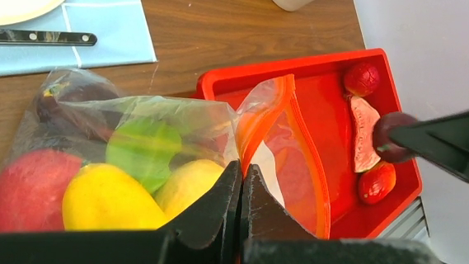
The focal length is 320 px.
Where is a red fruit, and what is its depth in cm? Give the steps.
Position in the image: (377, 183)
Opposite edges: (369, 171), (385, 195)
Size in pixels = √((385 - 369)² + (195 - 171)²) = 29 px
Real size ≈ 5.3 cm
Distance = focal length · real size / size in pixels = 320 · 5.3 / 29 = 58.5 cm
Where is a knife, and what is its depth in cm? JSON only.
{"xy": [3, 35], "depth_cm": 28.6}
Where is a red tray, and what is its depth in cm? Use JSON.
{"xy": [325, 110], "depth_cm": 59.0}
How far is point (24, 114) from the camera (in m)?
0.294
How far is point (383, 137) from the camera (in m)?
0.357
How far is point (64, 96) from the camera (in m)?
0.298
